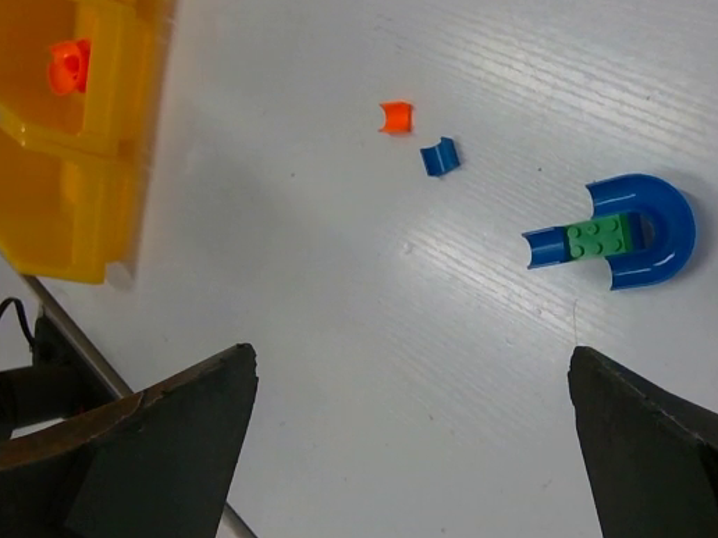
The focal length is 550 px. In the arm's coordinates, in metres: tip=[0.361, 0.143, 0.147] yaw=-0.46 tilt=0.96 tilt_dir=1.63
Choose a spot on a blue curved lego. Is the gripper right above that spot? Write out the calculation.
Blue curved lego: pixel (547, 243)
Spot straight below the gripper: (588, 308)
Gap right in the image: about -0.006 m
Gap up in the image: about 0.030 m
Image right, in the arm's axes = (cos(yaw), sin(yaw)) = (cos(-0.46), sin(-0.46)) = (0.896, -0.444)
Image up, in the arm's axes = (-sin(yaw), cos(yaw)) = (0.444, 0.896)
Move = gap right * image right + gap up * image up = -0.006 * (0.896, -0.444) + 0.030 * (0.444, 0.896) = (0.008, 0.030) m
Target = tip + move = (0.361, 0.143) + (0.008, 0.030) = (0.369, 0.173) m
Distance to move = sqrt(0.008^2 + 0.030^2) = 0.031 m
Lined up (within 0.02 m)? 0.031 >= 0.02, so no
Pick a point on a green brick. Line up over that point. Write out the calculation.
Green brick: pixel (605, 237)
Spot straight below the gripper: (588, 308)
Gap right in the image: about 0.018 m
Gap up in the image: about 0.033 m
Image right, in the arm's axes = (cos(yaw), sin(yaw)) = (cos(-0.46), sin(-0.46)) = (0.896, -0.444)
Image up, in the arm's axes = (-sin(yaw), cos(yaw)) = (0.444, 0.896)
Move = gap right * image right + gap up * image up = 0.018 * (0.896, -0.444) + 0.033 * (0.444, 0.896) = (0.031, 0.022) m
Target = tip + move = (0.361, 0.143) + (0.031, 0.022) = (0.392, 0.165) m
Distance to move = sqrt(0.031^2 + 0.022^2) = 0.038 m
Lined up to begin with (within 0.02 m)? 0.038 >= 0.02, so no
